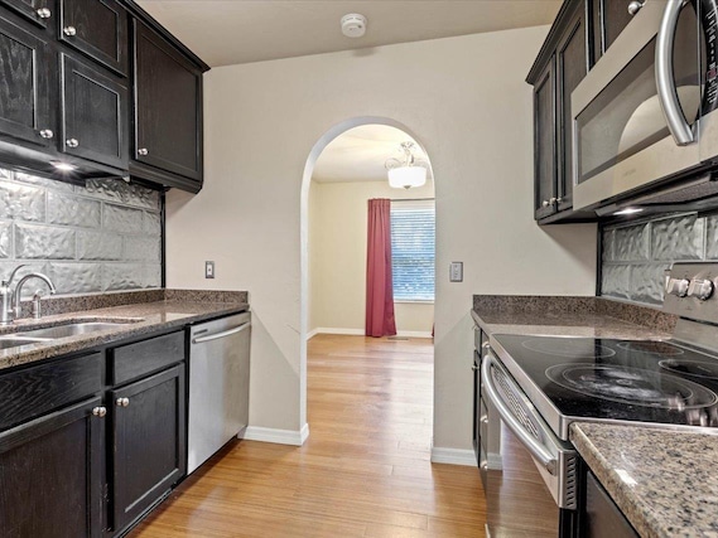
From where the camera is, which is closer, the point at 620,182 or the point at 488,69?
the point at 620,182

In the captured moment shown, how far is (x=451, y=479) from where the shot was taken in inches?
84.0

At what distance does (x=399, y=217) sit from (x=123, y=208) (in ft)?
14.2

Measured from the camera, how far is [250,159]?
261cm

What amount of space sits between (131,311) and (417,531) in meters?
1.78

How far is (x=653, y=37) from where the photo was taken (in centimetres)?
92

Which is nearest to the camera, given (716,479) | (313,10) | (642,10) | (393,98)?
(716,479)

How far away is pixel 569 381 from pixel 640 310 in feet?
3.34

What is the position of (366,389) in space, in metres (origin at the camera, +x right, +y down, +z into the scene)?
(0.07, 1.09, 3.56)

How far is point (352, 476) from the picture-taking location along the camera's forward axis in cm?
213

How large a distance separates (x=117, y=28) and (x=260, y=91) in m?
0.87

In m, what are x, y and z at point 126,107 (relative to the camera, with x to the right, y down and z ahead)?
(-1.16, -0.81, 1.97)

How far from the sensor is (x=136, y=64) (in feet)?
6.62

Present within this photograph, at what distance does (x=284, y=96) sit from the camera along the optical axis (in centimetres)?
256

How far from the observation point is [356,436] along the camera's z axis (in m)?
2.62

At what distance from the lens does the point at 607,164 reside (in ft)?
4.00

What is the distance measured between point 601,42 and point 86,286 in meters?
2.59

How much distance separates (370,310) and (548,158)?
4362 millimetres

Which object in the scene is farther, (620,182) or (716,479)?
(620,182)

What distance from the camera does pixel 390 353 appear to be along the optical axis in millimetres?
4995

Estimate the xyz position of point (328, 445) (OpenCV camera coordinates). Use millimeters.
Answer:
(-192, 1110, 2494)

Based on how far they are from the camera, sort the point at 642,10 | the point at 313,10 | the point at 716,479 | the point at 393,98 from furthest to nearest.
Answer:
the point at 393,98
the point at 313,10
the point at 642,10
the point at 716,479
